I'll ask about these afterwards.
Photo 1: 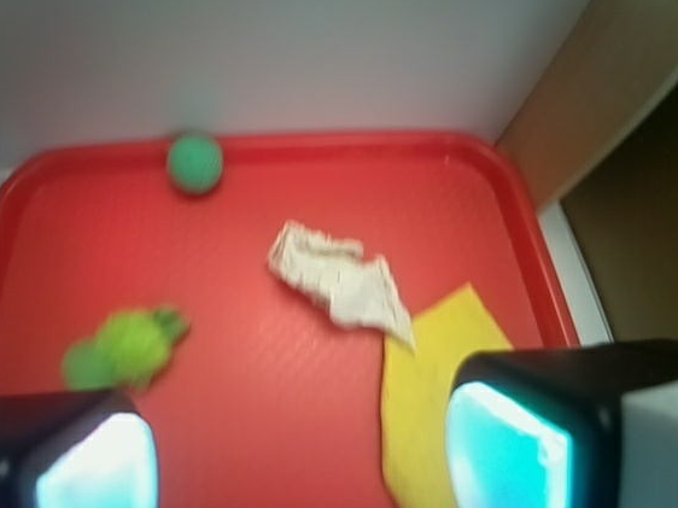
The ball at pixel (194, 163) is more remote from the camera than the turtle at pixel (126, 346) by six centimetres.
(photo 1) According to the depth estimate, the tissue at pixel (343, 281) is thirty centimetres from the camera.
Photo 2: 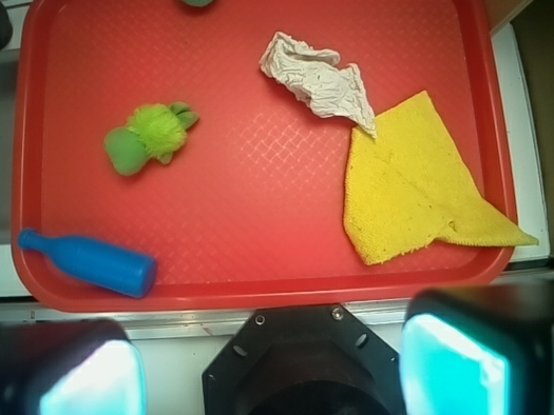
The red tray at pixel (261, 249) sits thirty-two centimetres from the camera.
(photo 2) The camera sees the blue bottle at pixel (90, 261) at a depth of twenty-nine centimetres.
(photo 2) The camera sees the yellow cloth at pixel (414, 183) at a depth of thirty-two centimetres.
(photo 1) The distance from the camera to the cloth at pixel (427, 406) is twenty-eight centimetres.
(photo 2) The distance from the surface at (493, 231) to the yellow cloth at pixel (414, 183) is eight centimetres.
